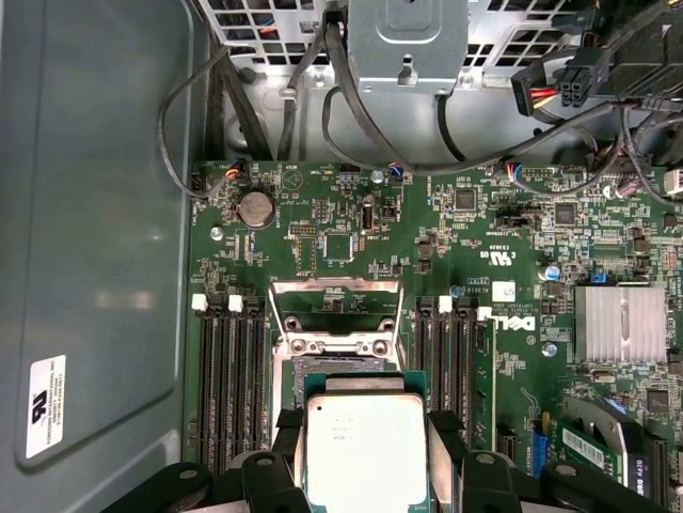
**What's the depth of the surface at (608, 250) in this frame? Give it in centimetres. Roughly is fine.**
24 centimetres

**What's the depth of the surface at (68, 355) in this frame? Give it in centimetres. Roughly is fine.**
15 centimetres

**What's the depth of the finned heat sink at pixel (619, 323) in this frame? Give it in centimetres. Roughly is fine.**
23 centimetres

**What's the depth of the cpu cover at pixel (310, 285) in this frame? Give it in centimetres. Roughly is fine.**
25 centimetres

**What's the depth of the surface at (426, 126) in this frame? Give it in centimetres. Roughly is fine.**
27 centimetres

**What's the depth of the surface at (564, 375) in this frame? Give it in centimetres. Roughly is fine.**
24 centimetres

